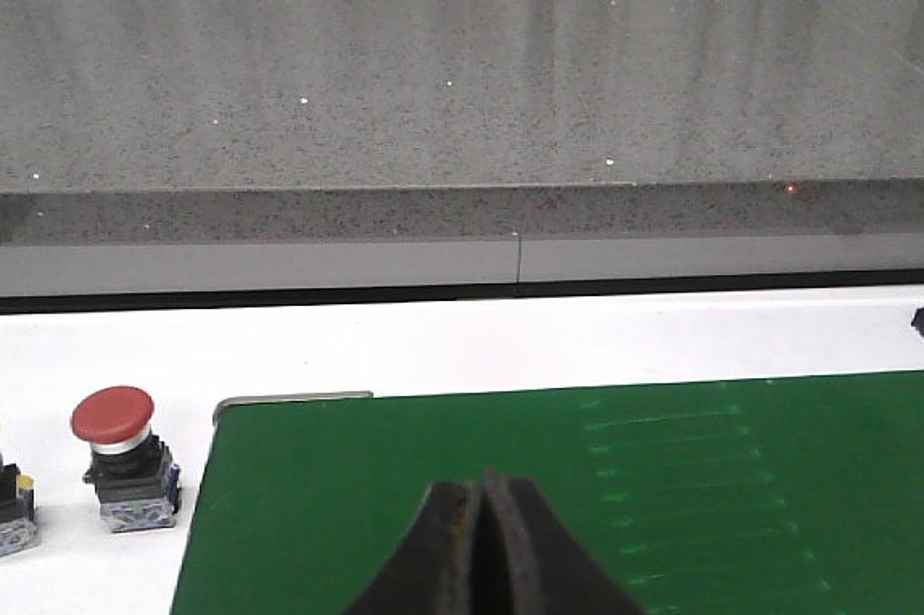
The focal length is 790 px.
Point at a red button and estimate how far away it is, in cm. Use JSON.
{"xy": [111, 414], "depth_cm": 38.8}
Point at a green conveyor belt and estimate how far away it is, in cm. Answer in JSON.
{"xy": [781, 506], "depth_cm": 35.1}
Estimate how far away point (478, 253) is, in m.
0.58
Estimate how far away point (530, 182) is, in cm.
53.7
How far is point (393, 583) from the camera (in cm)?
8.4
